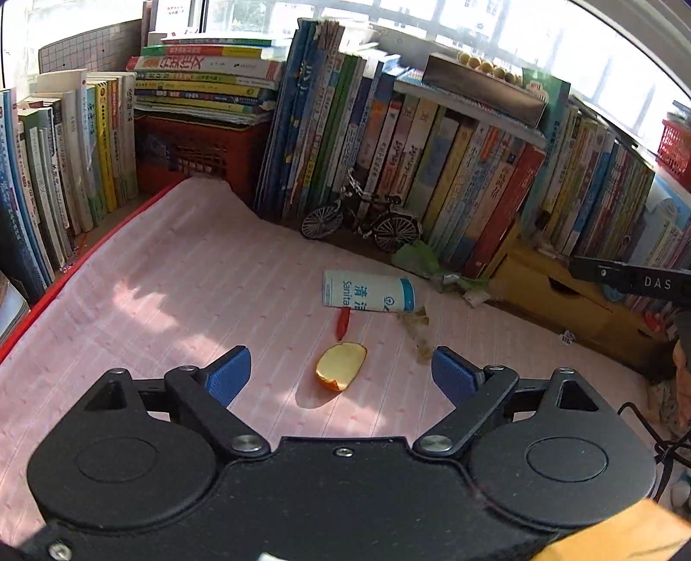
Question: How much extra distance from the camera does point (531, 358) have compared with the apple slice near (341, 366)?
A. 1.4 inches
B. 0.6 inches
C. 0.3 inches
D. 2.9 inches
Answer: D

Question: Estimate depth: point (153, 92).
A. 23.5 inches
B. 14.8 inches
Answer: B

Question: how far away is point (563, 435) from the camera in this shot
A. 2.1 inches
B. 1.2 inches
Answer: A

